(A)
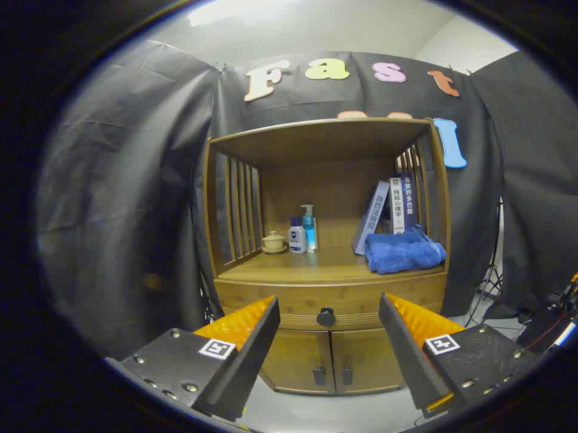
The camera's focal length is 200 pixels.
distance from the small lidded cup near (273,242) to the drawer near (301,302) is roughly 322 millimetres
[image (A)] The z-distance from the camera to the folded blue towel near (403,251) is 342 millimetres.
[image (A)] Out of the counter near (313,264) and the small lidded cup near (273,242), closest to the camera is the counter.
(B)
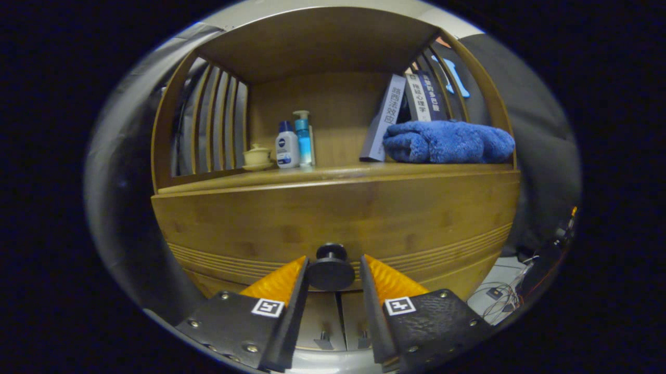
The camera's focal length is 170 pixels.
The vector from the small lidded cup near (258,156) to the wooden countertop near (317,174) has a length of 321 millimetres.
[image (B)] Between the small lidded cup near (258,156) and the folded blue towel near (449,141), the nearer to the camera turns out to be the folded blue towel.
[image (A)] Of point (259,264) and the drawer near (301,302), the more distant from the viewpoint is point (259,264).
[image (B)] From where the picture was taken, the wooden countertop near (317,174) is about 143 millimetres away.
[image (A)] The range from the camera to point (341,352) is 360 millimetres.
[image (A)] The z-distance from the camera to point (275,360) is 404 millimetres.
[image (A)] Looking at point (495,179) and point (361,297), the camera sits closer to point (361,297).
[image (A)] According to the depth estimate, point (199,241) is 838 millimetres from the camera.
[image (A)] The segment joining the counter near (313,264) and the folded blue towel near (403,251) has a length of 239 millimetres.
